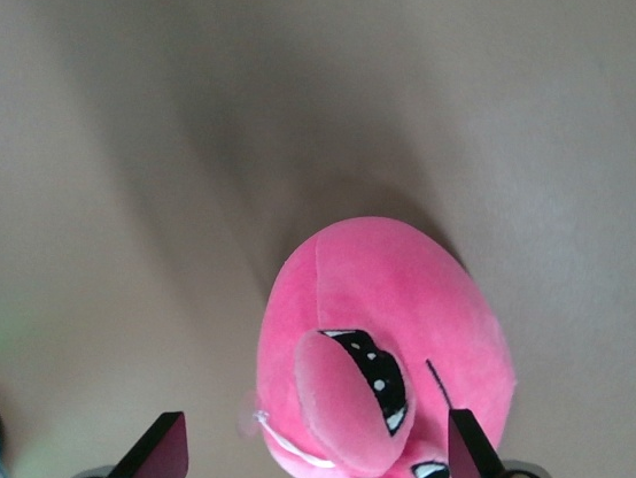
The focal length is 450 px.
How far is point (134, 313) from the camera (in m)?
0.402
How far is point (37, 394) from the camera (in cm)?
45.0
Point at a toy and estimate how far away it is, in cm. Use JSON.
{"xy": [381, 337], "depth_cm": 21.3}
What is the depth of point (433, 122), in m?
0.312
